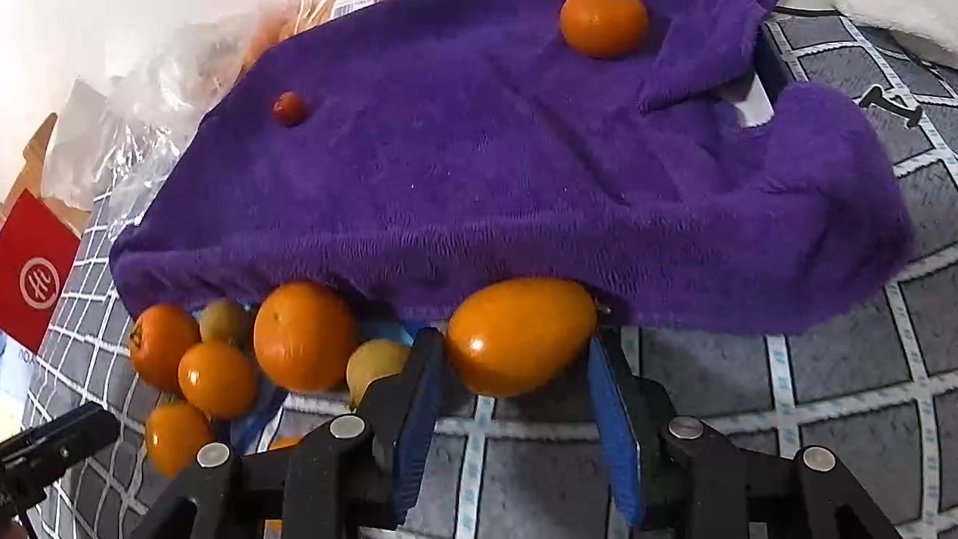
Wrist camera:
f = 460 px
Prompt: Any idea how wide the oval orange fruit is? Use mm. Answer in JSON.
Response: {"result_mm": 40}

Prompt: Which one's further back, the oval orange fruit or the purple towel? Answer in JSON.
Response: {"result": "purple towel"}

